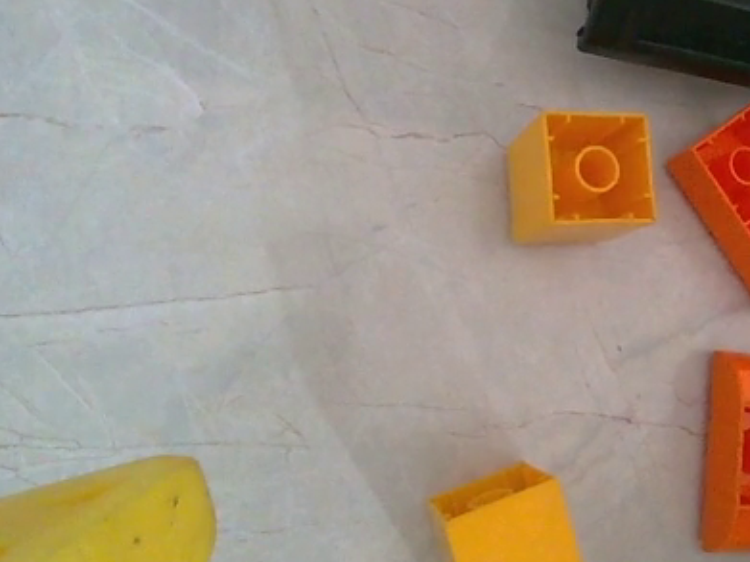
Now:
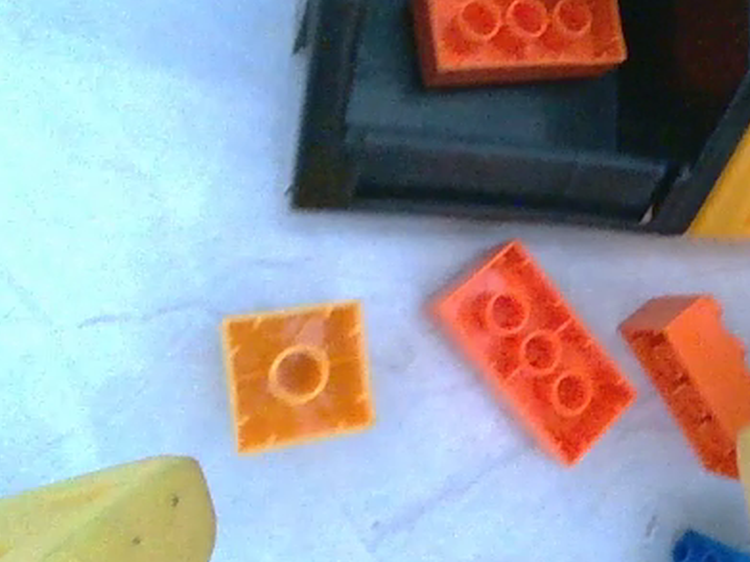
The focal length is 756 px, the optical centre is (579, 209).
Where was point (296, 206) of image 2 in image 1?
[586, 46]
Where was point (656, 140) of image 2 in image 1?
out of view
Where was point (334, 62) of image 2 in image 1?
out of view
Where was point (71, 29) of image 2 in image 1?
out of view
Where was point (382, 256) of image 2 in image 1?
hidden
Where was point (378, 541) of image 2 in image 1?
[621, 364]
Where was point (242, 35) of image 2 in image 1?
out of view
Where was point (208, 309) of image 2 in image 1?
[491, 140]
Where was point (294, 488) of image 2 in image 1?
[554, 303]
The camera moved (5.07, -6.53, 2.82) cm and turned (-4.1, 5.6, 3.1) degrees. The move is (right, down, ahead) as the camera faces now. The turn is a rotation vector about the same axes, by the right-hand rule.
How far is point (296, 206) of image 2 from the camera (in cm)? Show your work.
Match in image 1: (586, 46)
Lens distortion: small
Without the rotation = (586, 46) rotated by (4.1, -5.6, -3.1) degrees = (501, -11)
Parallax in y = -11 - 206 = -217 px
Pixels from centre = -11 - 209 = -220 px
Depth = (focal length * move down - pixels from centre * move ahead) / parallax = (756 * (-6.53) - (-220) * 2.82) / (-217) = (-4936.68 - (-620.4)) / (-217) = -4316.28 / (-217) = 19.9 cm
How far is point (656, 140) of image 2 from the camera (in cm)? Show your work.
Match in image 1: out of view, so can't triangulate
Estimated depth: about 24.3 cm
